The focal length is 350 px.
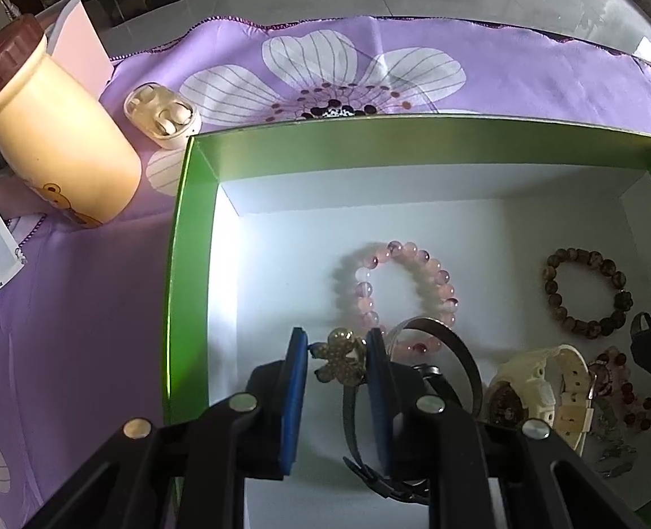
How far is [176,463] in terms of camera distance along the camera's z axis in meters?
0.069

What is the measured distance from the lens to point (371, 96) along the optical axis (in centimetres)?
21.9

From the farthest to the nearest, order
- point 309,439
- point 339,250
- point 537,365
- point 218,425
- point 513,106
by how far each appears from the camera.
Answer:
1. point 513,106
2. point 339,250
3. point 309,439
4. point 537,365
5. point 218,425

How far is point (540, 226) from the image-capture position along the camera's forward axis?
18.4 centimetres

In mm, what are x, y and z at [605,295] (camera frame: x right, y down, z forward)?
(175, 22, 166)

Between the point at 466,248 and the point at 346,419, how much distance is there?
111 millimetres

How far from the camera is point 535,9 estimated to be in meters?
0.976

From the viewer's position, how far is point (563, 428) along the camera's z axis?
13.8cm

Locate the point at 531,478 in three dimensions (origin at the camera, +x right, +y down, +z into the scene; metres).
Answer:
(0.042, 0.045, 0.052)

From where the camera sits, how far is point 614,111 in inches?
8.66

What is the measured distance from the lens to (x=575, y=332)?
161 mm

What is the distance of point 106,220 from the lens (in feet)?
0.657

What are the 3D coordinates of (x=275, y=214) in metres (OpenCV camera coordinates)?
(-0.028, -0.028, 0.194)

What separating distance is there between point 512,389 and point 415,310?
6.4 centimetres

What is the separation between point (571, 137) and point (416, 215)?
0.097 meters

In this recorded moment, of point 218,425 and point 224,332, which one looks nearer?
point 218,425

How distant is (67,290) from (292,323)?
0.157 m

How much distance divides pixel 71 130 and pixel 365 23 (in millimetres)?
250

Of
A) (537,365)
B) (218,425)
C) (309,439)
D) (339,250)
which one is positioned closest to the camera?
(218,425)

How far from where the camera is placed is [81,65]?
0.666ft

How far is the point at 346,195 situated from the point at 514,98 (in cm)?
17.3

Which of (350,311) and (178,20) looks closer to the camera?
(350,311)

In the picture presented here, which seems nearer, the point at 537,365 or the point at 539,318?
the point at 537,365
